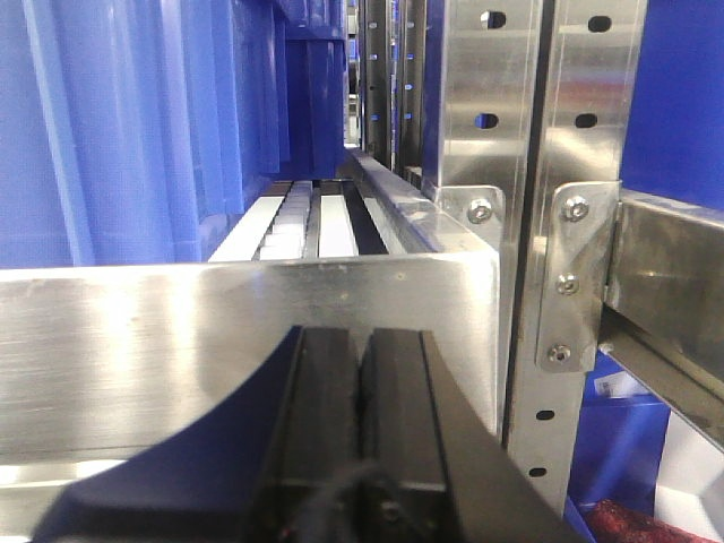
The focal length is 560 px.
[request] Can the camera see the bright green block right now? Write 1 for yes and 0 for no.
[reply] 0
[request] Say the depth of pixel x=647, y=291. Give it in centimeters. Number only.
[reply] 30.2
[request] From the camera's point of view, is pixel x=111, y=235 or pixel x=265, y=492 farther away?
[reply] pixel x=111, y=235
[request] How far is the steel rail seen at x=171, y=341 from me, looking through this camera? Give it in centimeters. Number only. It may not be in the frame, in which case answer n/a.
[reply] 17.6
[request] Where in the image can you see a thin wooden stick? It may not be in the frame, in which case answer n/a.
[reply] n/a
